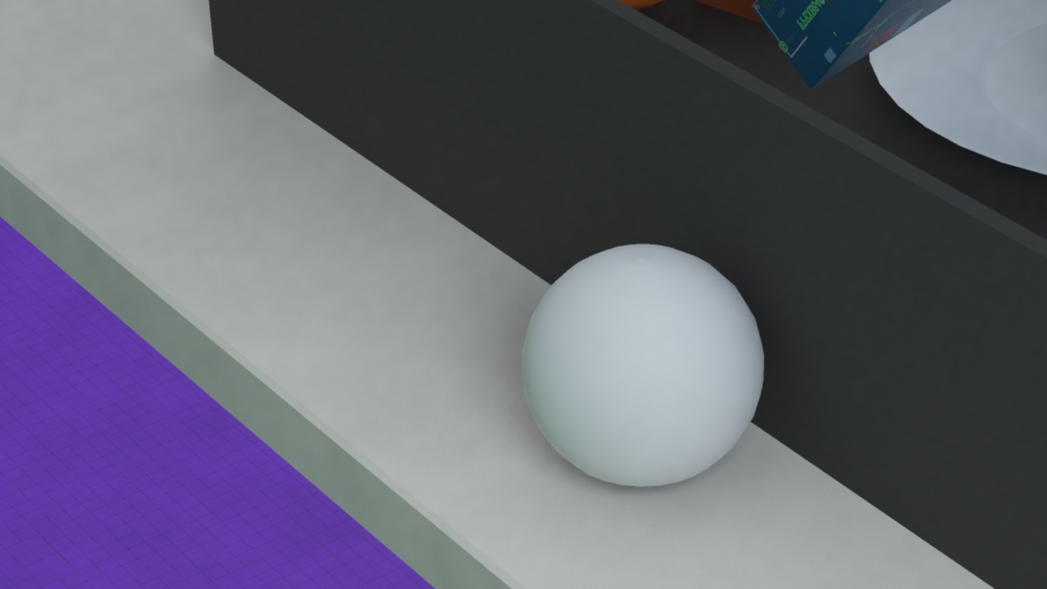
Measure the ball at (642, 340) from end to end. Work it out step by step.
Actual span ≈ 7.4 cm
Opposite edges: (642, 244), (642, 486)
Span in pixels = 486 - 244 = 242 px
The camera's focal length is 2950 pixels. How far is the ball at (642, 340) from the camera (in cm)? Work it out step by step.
Distance = focal length * actual span / span in pixels = 2950 * 7.4 / 242 = 90.2 cm
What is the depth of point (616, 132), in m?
0.952
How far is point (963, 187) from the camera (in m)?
1.061
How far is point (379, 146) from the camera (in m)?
1.086
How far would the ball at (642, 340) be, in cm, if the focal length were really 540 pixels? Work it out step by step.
Distance = focal length * actual span / span in pixels = 540 * 7.4 / 242 = 16.5 cm
